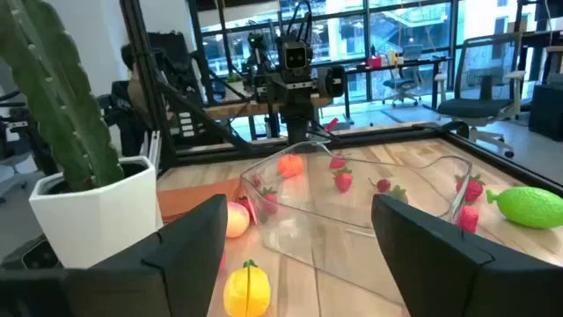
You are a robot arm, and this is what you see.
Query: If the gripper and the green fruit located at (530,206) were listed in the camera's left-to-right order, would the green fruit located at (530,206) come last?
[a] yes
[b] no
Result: [a]
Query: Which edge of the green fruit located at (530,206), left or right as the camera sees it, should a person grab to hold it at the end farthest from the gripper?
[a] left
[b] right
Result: [b]
